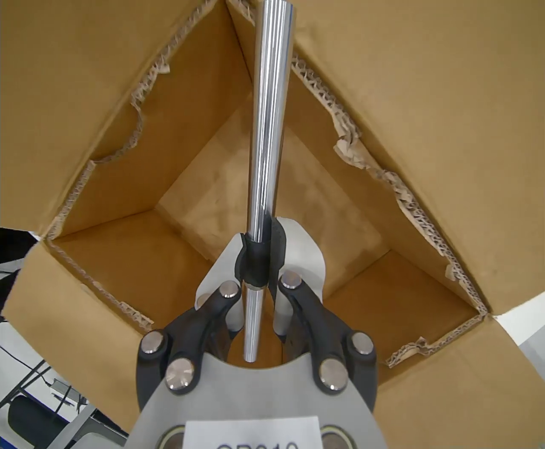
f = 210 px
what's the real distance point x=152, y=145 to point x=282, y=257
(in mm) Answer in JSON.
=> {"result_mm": 164}
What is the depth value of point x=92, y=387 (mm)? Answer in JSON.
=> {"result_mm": 189}
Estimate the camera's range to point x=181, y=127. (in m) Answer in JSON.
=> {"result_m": 0.193}
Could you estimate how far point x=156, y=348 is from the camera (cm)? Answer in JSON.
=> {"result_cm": 6.5}
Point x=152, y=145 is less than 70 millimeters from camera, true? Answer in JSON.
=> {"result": false}
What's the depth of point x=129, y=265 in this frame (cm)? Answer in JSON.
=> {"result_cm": 21.1}
